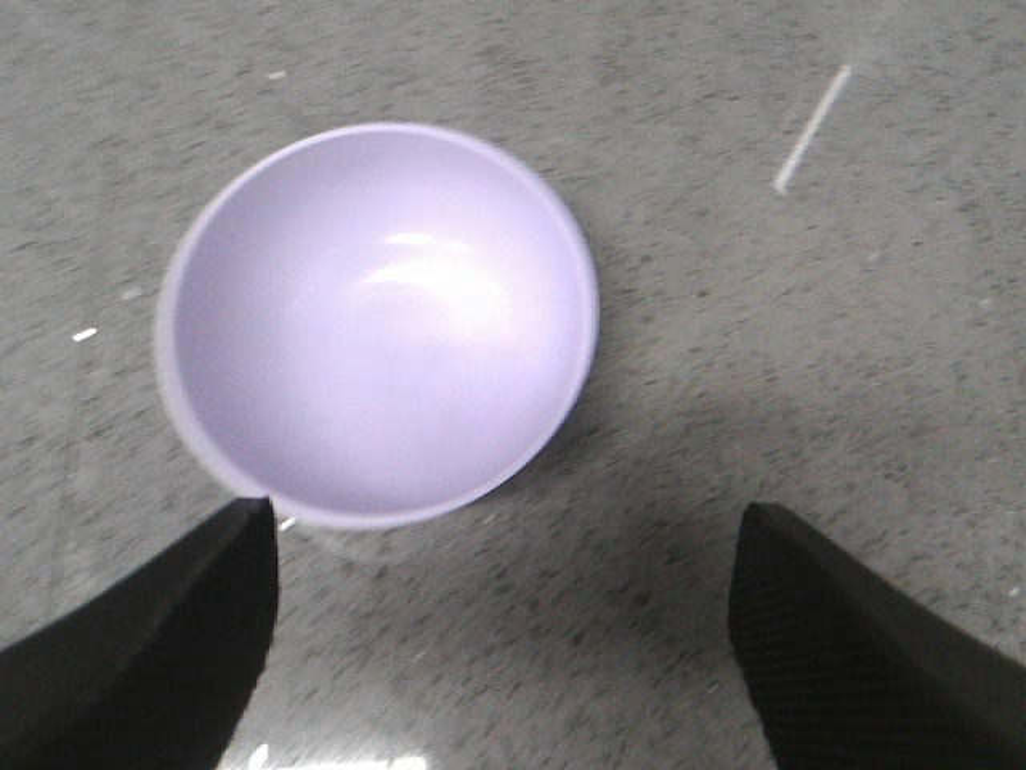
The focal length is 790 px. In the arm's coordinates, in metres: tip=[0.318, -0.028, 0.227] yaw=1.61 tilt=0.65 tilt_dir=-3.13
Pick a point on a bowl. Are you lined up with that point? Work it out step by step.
Bowl: pixel (377, 321)
Where the gripper would land if lowered vertically: (488, 574)
Error right in the picture ≈ -0.044 m
Error up in the picture ≈ 0.090 m
Picture right, in the arm's axes = (cos(yaw), sin(yaw)) = (cos(1.61), sin(1.61)) = (-0.039, 0.999)
Picture up, in the arm's axes = (-sin(yaw), cos(yaw)) = (-0.999, -0.039)
Move = error right × picture right + error up × picture up = -0.044 × (-0.039, 0.999) + 0.090 × (-0.999, -0.039) = (-0.088, -0.047) m
Goal = tip + move = (0.318, -0.028) + (-0.088, -0.047) = (0.230, -0.075) m
Length of the move = √((-0.088)² + (-0.047)²) = 0.100 m
Lined up (within 0.02 m)? 0.100 ≥ 0.02, so no
